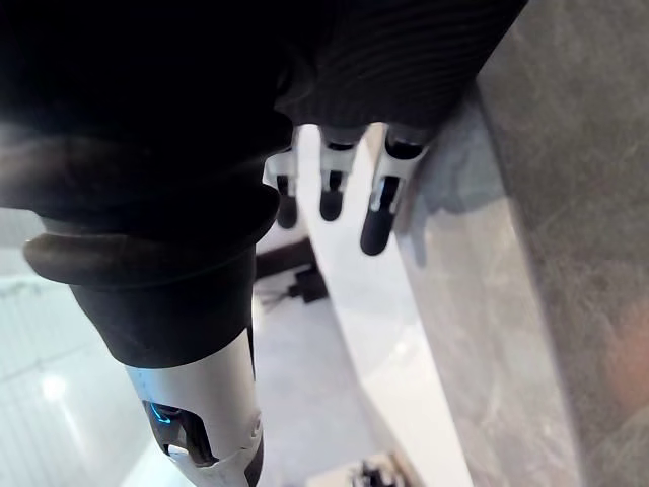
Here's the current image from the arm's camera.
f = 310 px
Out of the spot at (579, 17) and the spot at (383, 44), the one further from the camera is the spot at (579, 17).
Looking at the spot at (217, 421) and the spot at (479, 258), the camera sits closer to the spot at (217, 421).
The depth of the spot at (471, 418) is 17 cm.
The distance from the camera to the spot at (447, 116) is 11 cm.
